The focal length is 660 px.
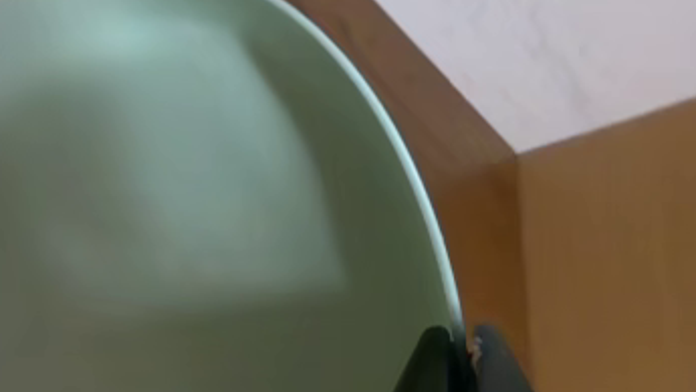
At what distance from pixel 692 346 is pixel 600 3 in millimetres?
387

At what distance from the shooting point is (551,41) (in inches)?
28.96

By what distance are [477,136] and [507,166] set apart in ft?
0.296

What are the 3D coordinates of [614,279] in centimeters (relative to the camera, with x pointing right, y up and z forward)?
(32.0, -10.2, 76.0)

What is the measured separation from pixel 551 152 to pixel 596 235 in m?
0.148

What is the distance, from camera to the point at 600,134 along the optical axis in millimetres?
851

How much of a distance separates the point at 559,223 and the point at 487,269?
15.5 centimetres

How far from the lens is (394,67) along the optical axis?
2.279 feet

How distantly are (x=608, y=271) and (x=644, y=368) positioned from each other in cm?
12.1

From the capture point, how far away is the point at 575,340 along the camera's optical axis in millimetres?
761

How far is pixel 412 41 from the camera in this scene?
2.457 ft

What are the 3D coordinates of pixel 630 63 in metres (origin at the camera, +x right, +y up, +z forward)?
(0.347, 0.161, 0.755)

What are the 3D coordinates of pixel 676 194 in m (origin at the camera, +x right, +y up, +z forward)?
(0.399, -0.001, 0.750)

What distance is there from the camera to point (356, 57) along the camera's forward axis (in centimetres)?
63.5

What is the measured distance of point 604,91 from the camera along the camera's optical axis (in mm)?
804

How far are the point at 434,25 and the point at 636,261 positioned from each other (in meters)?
0.368

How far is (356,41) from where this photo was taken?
64.4 cm

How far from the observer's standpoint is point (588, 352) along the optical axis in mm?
747
